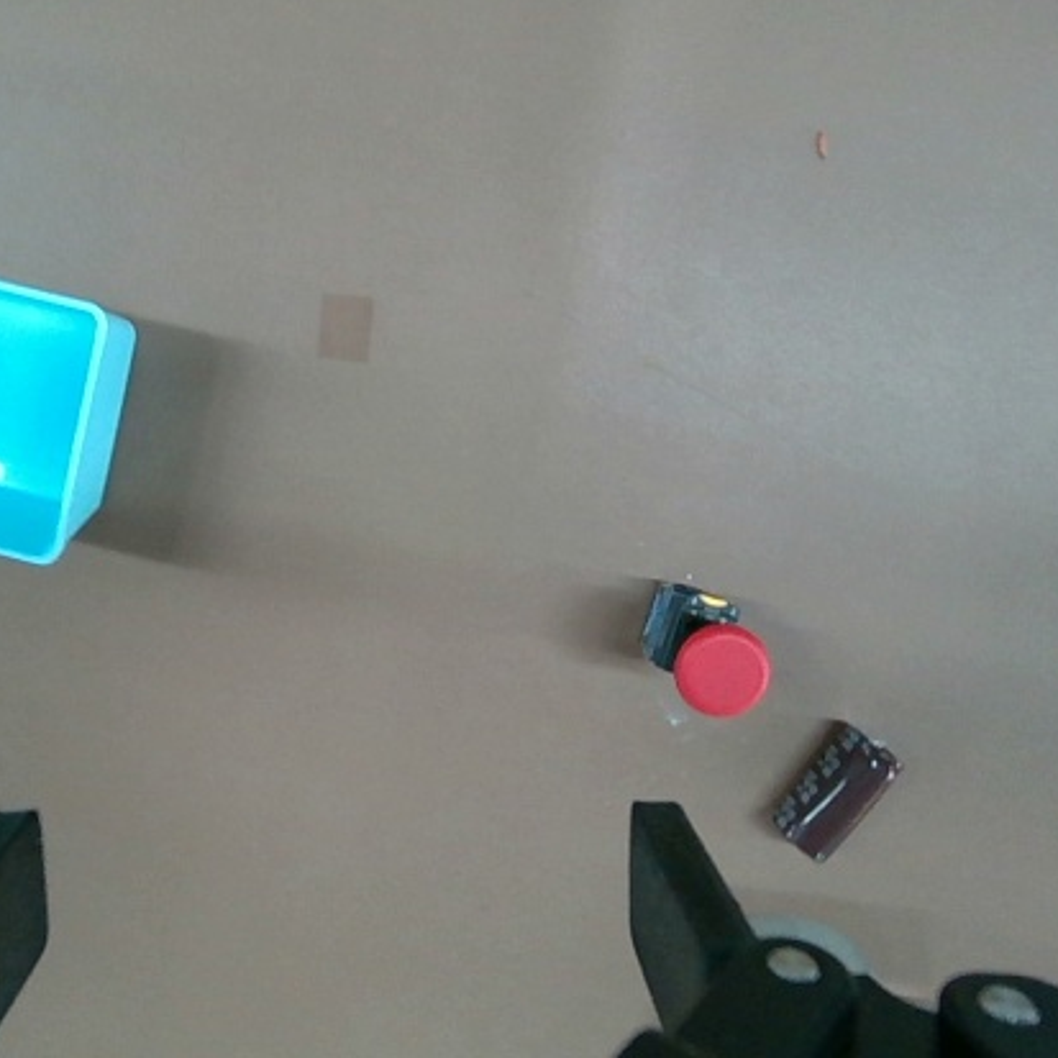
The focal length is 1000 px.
### What would you say the width of the red cap is? (Unit: centimetres)
Around 3.8 cm

